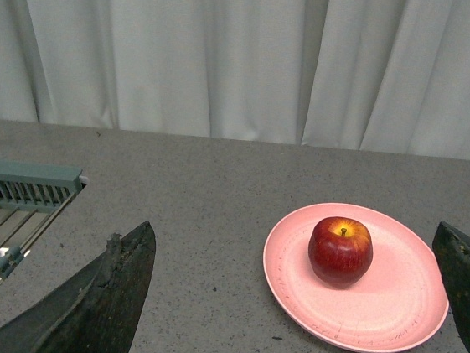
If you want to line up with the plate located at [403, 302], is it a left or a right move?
Right.
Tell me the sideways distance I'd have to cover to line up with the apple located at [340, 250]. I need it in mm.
81 mm to the right.
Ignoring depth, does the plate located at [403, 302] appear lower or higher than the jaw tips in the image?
Lower.
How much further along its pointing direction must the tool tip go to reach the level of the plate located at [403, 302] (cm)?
~18.9 cm.
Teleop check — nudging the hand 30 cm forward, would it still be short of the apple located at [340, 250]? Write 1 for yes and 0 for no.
0
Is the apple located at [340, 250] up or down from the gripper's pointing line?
Down.
